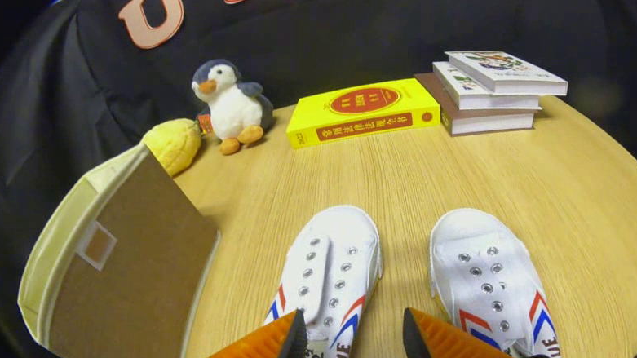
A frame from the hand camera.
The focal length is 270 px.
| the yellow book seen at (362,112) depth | 0.45 meters. |
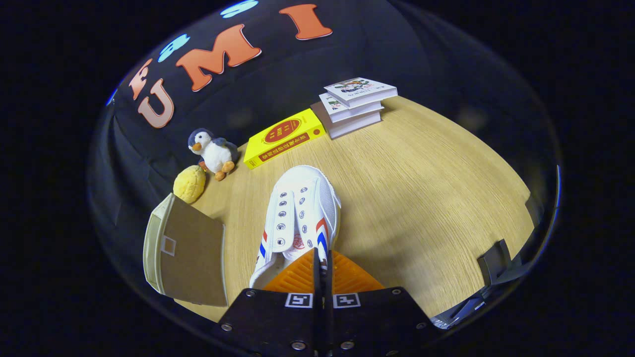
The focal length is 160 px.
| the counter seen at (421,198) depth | 0.23 meters. |
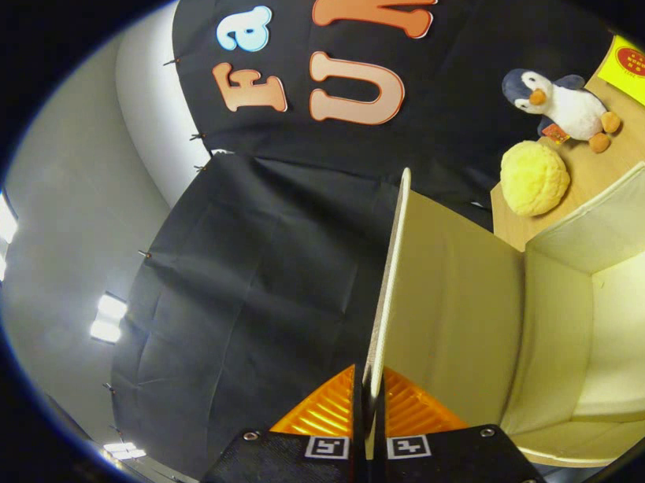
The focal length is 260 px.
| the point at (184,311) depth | 0.93 meters. |
